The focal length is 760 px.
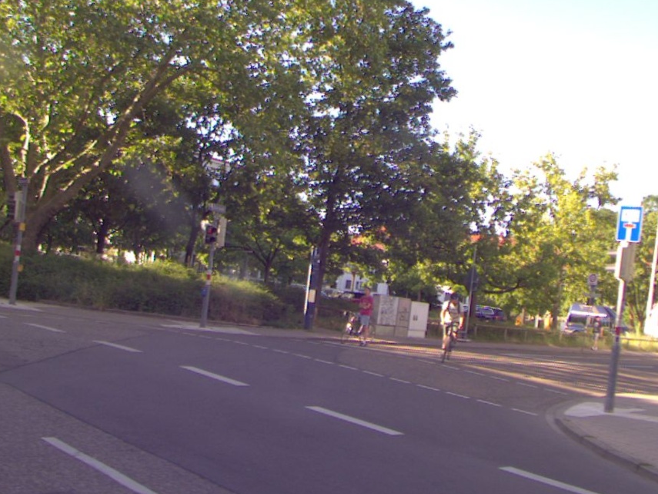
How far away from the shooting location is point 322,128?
1227 inches

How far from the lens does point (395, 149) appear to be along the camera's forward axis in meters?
30.4

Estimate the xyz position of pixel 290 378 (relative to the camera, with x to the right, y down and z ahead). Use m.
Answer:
(-0.65, 2.10, 12.55)

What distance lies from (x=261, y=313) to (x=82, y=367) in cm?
1508

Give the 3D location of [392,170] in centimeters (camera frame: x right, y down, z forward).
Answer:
(250, -285, 2994)

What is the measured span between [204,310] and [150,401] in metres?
13.8

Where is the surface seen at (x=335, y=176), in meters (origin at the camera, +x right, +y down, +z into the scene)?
(0.26, -2.57, 28.81)

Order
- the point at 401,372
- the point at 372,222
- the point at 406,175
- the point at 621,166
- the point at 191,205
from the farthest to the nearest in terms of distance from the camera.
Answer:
the point at 621,166 → the point at 191,205 → the point at 372,222 → the point at 406,175 → the point at 401,372

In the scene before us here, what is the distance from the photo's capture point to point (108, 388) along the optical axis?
29.6ft

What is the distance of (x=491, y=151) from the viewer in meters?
37.2

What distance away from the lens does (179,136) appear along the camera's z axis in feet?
111

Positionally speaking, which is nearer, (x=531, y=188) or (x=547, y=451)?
(x=547, y=451)

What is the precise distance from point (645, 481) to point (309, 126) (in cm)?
2588

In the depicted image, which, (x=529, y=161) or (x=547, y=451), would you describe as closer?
(x=547, y=451)

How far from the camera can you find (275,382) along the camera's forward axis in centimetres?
1179

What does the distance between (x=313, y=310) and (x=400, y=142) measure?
23.5 ft

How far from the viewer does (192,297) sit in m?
23.6

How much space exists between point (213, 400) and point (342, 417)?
63.8 inches

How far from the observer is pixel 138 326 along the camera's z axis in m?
20.5

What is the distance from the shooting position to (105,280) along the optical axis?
2458cm

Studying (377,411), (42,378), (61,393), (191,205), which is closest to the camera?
(61,393)

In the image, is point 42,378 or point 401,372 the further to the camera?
point 401,372

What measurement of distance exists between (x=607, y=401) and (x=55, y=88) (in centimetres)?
1692
